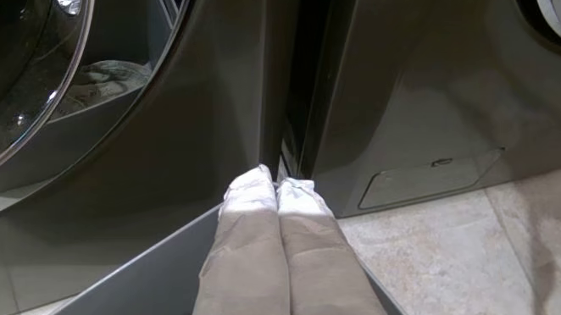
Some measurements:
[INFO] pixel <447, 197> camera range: 31.7 in
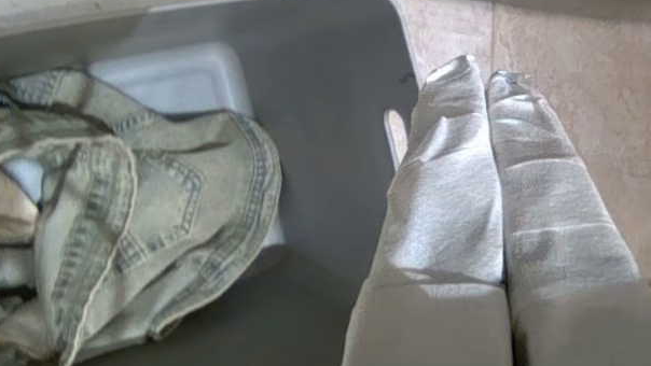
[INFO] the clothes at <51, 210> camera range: 23.9 in
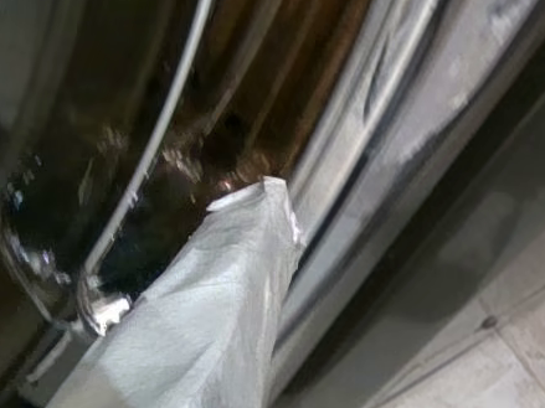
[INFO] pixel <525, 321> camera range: 31.8 in
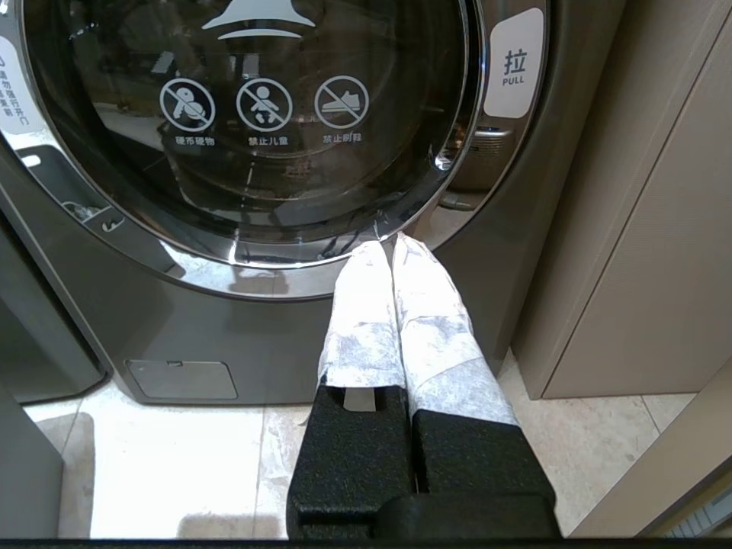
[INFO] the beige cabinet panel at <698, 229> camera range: 24.3 in
